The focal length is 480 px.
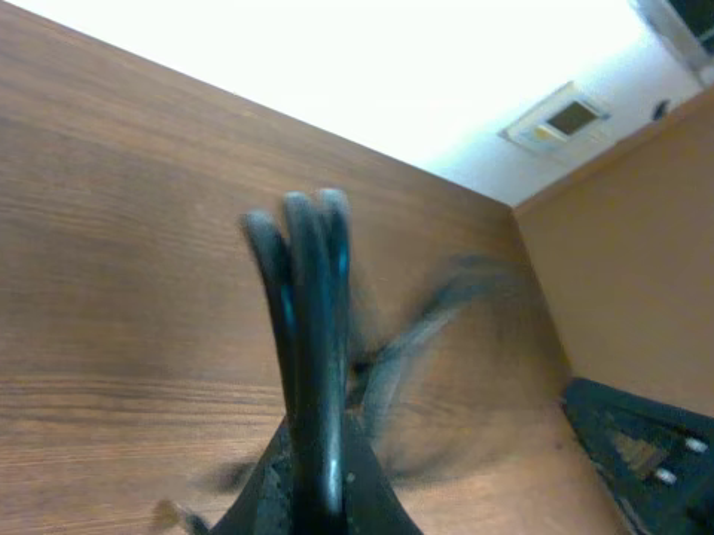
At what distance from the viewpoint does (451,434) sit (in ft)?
1.999

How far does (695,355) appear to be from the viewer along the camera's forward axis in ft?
2.544

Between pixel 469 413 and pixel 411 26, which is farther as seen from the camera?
pixel 469 413

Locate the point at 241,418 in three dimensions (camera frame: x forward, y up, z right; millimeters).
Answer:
(434, -138, -105)

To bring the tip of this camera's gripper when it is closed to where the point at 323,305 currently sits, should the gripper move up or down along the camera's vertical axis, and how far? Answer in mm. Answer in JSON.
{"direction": "up", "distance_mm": 28}

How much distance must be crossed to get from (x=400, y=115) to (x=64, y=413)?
58.3 cm

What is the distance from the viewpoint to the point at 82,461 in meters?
0.338

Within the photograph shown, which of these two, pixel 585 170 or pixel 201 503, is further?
pixel 585 170

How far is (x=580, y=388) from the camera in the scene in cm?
28.5

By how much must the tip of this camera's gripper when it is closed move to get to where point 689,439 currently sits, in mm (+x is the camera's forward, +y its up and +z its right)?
(151, -51, 171)

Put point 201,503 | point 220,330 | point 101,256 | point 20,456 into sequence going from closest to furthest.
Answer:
point 20,456 < point 201,503 < point 101,256 < point 220,330

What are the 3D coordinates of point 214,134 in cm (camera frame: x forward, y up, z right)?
(57.1, 16.0, -17.1)

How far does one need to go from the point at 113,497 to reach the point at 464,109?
0.669m

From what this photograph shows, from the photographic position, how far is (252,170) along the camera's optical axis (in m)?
0.587

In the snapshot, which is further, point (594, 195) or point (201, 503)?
point (594, 195)

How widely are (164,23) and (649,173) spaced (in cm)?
81.1

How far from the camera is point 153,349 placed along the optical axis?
0.409 meters

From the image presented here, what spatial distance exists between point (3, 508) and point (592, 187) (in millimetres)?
981

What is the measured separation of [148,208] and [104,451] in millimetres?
229

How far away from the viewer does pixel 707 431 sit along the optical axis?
0.794ft

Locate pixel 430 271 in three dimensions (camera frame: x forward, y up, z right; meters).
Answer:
(0.741, -0.006, 0.110)

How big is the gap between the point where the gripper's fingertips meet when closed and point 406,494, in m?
0.479

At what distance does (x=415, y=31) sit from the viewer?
0.599 m

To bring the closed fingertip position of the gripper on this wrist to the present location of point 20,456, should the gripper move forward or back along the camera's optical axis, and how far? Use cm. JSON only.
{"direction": "forward", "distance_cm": 22.0}

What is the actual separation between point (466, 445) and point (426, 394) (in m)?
0.085

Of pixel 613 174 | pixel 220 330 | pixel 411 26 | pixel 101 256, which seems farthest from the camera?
pixel 613 174

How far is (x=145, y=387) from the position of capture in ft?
1.280
